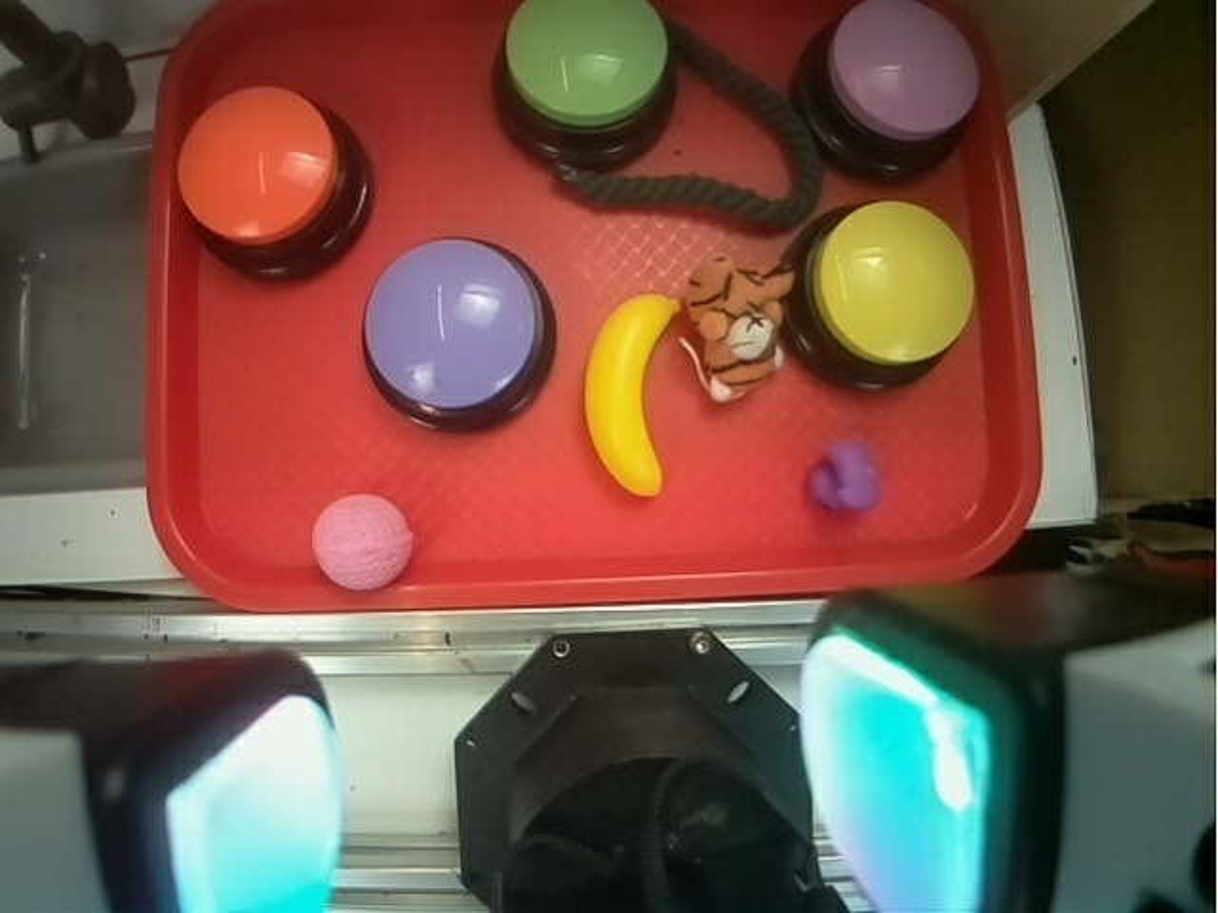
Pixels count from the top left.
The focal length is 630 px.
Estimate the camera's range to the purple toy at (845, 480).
I'd say 27.0 cm.
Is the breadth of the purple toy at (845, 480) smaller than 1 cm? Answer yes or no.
no
